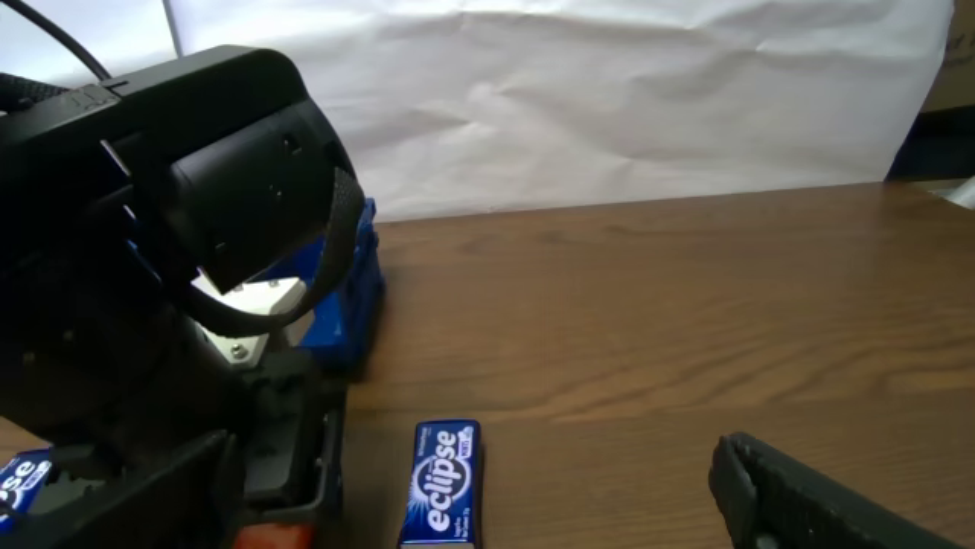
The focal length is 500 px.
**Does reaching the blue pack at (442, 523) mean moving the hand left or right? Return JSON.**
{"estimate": "left"}

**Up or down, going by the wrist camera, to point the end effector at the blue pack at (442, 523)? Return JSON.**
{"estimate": "down"}

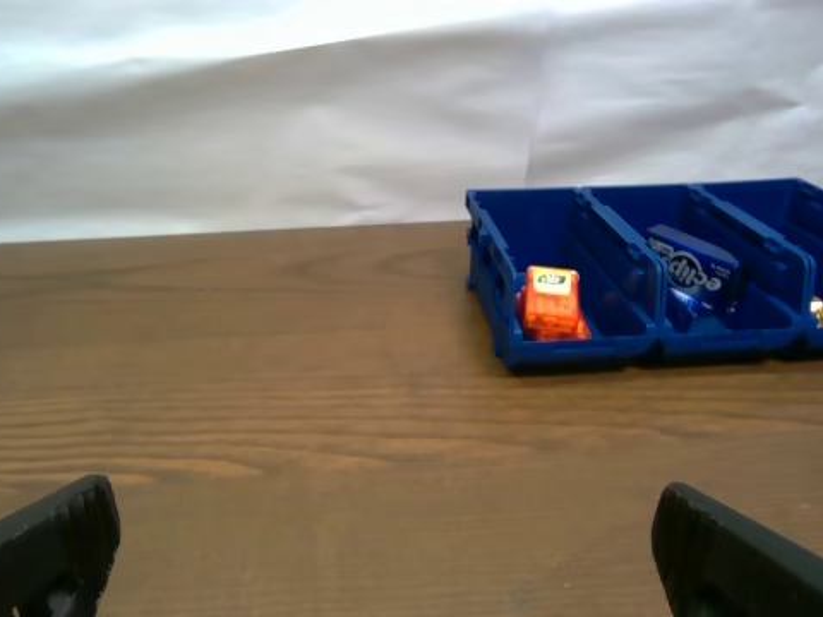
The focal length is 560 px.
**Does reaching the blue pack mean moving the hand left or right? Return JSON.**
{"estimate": "right"}

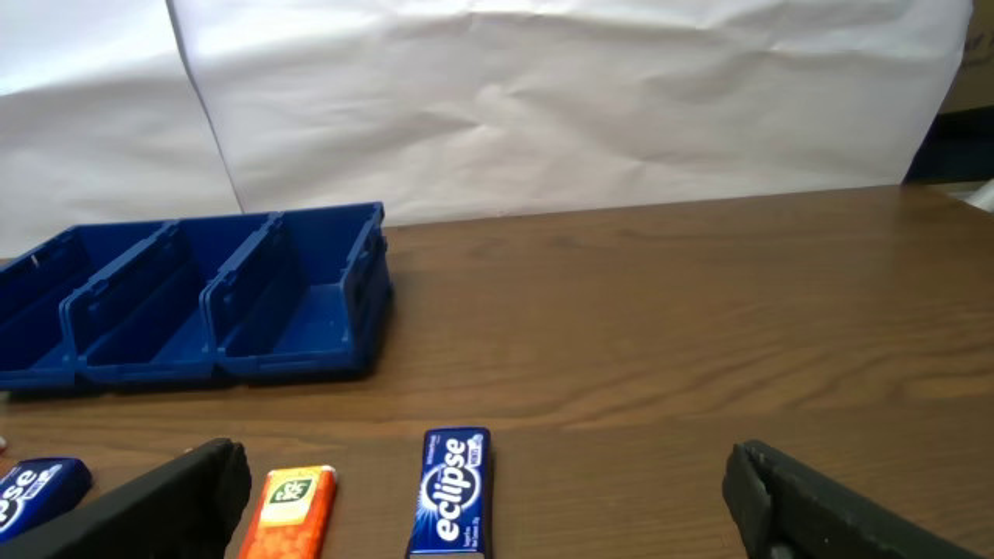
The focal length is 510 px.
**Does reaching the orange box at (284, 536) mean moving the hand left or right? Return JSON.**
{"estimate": "left"}

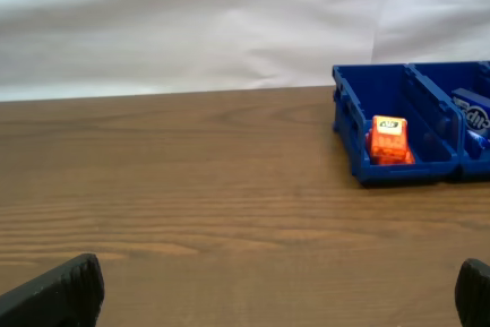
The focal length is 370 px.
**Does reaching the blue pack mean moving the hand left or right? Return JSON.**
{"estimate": "right"}

